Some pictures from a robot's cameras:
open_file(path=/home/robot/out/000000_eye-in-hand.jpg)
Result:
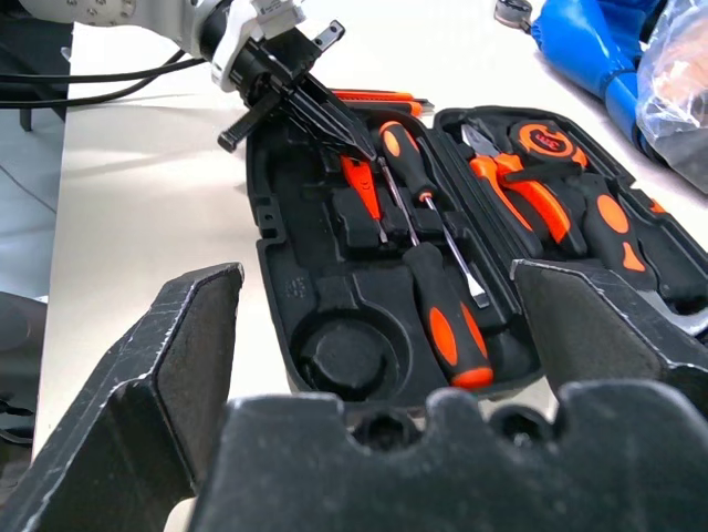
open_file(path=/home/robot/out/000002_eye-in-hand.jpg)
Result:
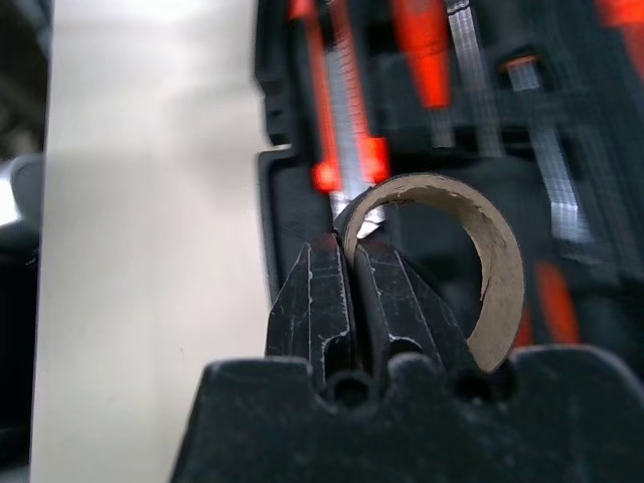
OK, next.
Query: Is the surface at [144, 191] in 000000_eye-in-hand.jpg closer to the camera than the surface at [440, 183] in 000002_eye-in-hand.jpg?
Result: no
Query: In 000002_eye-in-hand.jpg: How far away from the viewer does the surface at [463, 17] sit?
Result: about 19.4 centimetres
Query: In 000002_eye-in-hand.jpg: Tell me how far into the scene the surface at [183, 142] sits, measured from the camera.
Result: about 19.8 centimetres
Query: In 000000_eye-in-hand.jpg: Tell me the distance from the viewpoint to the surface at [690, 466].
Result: about 4.4 centimetres
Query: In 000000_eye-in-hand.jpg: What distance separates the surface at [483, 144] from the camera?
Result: about 35.7 centimetres
